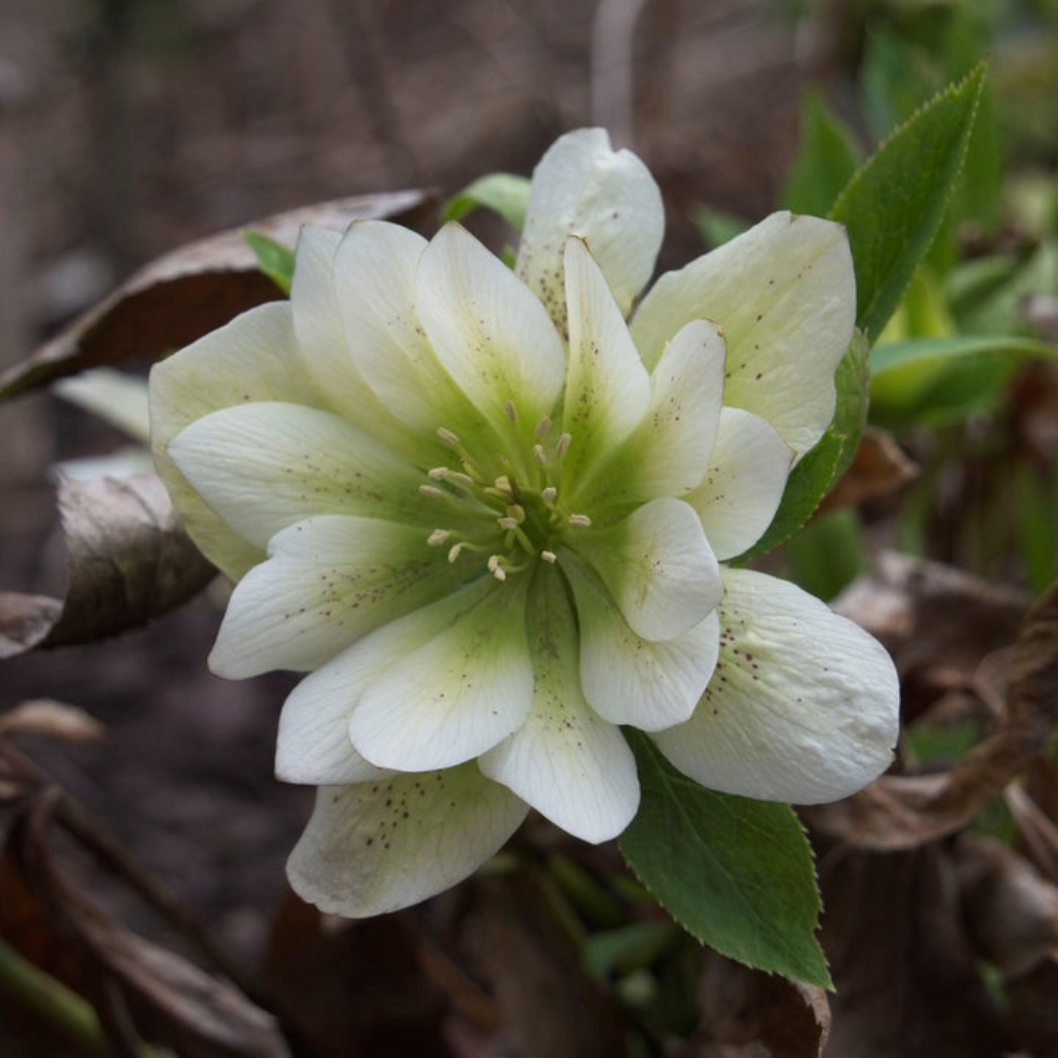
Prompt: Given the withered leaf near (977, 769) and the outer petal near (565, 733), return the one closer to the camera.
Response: the outer petal

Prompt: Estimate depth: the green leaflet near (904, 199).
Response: roughly 188 mm

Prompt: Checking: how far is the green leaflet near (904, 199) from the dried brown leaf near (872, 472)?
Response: roughly 39 mm

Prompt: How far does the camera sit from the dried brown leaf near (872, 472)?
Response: roughly 218 mm

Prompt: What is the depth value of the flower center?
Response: roughly 193 mm

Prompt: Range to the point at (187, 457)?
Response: roughly 173 mm

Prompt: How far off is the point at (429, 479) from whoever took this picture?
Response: roughly 191 mm

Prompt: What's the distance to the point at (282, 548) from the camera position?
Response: roughly 173 mm

